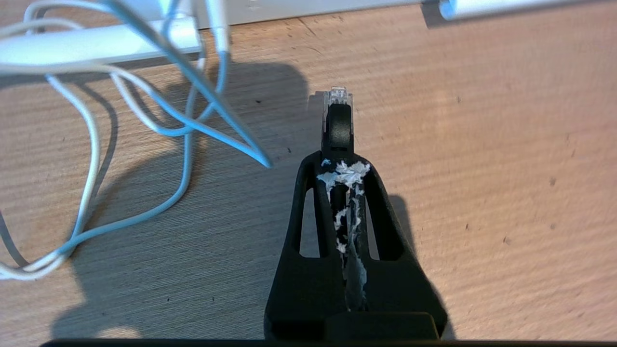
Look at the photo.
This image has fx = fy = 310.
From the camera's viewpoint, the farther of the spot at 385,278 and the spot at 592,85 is the spot at 592,85.
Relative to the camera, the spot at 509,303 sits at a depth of 148 mm.
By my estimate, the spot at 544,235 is 155 mm from the camera.
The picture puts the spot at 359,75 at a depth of 163 mm.
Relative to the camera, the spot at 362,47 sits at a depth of 166 mm.
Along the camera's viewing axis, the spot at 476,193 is 156 mm out.
